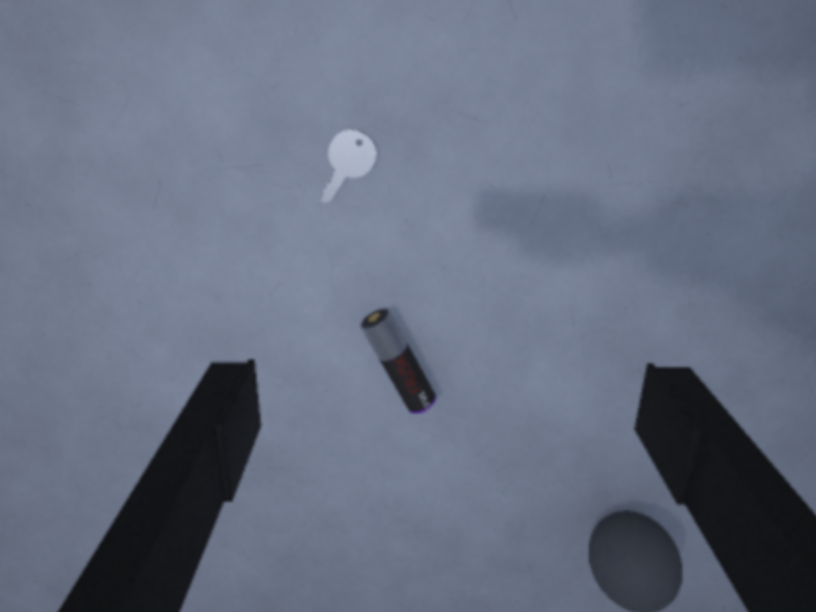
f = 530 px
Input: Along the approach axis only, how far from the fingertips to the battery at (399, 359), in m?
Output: 0.182 meters
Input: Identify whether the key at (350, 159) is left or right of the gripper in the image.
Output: Left
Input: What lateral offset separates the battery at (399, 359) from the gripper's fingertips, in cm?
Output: Left: 1.6 centimeters
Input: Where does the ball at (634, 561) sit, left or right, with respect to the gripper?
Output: Right
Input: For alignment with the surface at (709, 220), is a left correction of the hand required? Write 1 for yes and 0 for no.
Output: 0
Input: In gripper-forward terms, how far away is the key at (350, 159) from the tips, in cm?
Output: 19.8 centimeters
